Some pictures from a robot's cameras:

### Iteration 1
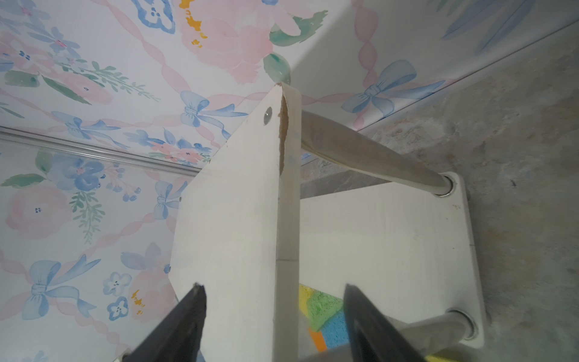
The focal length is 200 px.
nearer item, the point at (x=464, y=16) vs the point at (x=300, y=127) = point at (x=300, y=127)
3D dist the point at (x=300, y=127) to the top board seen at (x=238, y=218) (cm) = 8.2

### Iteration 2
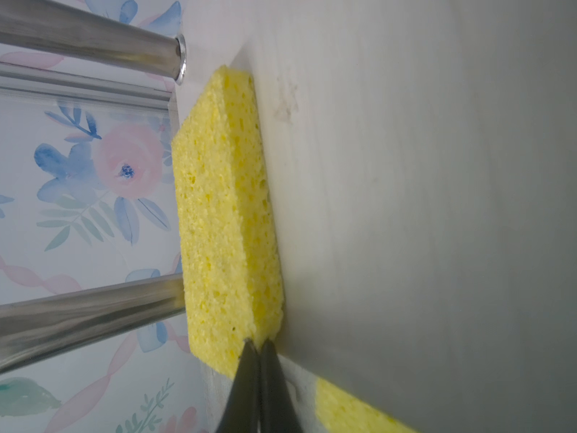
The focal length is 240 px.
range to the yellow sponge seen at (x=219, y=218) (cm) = 10.1
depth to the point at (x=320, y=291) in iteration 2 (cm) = 8.2

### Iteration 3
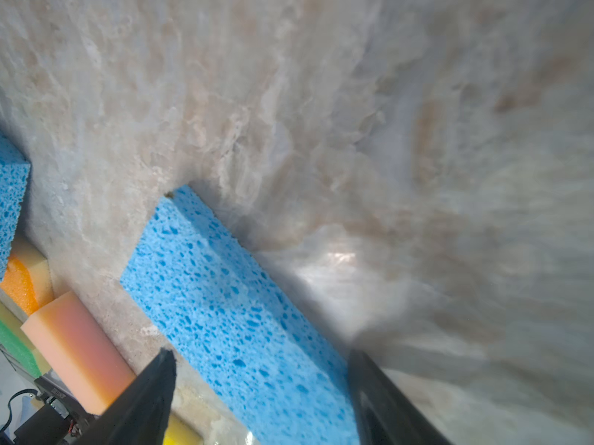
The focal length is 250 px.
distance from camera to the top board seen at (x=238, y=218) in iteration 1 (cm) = 16.3
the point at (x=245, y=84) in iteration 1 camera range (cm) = 40.9
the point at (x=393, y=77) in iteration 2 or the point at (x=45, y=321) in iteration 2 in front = point at (x=393, y=77) in iteration 2
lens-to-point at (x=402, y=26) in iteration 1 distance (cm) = 28.3
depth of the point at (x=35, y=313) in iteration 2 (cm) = 10.8
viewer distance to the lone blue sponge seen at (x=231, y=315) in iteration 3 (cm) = 9.6
